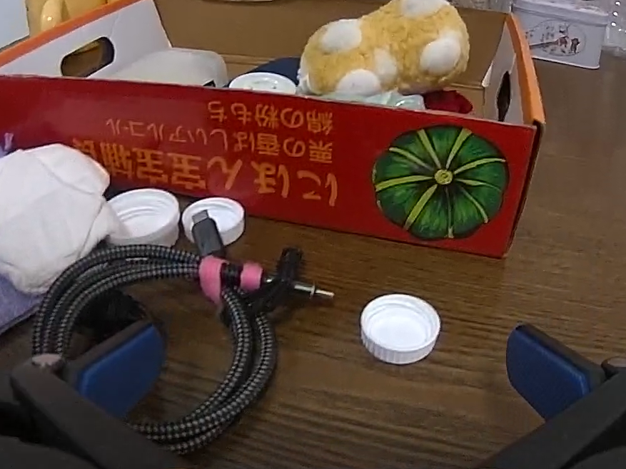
Stitching this image onto the right end of a panorama, would the yellow plush toy sit nearer the stitch line than the far edge?
=> no
Scanning the photo from top to bottom, which of the yellow plush toy or the white round cap located at (400, 323) would you reach last?
=> the white round cap
Trimming the picture from its left side, which would disappear sooner: the yellow plush toy or the white bottle cap located at (150, 214)?
=> the white bottle cap
With the gripper at the image centre, which of its sides is more likely to bump the cardboard box located at (407, 175), left or right?
=> right
Would someone who claims the white bottle cap located at (150, 214) lies right of the image centre be mistaken?
=> yes
